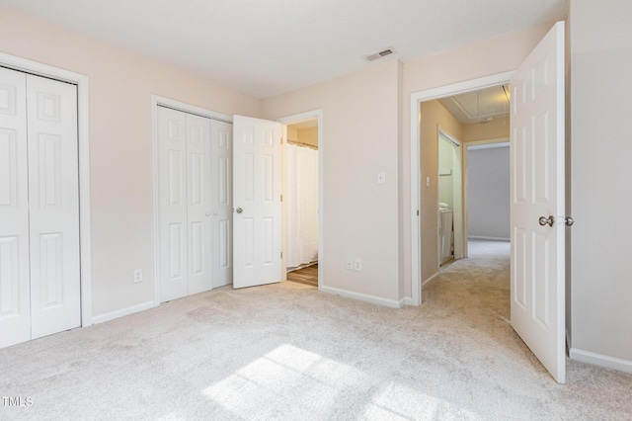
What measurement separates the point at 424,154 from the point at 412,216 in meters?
1.08

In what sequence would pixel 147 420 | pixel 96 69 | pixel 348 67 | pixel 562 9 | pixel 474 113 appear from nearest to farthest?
pixel 147 420 < pixel 562 9 < pixel 96 69 < pixel 348 67 < pixel 474 113

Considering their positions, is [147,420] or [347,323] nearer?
[147,420]

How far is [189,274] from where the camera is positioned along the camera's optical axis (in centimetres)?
328

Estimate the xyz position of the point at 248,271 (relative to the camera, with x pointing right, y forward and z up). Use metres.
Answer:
(-0.81, 3.57, -0.73)

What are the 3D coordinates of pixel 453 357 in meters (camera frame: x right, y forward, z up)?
(0.89, 1.93, -0.94)

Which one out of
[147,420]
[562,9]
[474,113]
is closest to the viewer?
[147,420]

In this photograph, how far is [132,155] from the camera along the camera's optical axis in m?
2.73

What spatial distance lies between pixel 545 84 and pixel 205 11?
2.26 m

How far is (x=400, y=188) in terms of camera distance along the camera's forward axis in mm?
2928

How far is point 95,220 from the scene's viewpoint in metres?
2.49

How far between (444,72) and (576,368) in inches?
96.1

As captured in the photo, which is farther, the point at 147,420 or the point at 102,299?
the point at 102,299

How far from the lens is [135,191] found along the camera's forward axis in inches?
108

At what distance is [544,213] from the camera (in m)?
1.76

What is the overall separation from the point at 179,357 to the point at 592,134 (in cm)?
294

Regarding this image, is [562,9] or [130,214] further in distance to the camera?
[130,214]

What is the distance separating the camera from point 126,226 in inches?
106

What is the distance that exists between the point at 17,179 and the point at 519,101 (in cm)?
367

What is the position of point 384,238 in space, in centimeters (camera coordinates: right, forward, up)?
(68, 296, -28)

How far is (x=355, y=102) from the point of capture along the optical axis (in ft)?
10.2

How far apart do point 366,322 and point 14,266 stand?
267 cm

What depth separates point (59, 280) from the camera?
7.70 ft
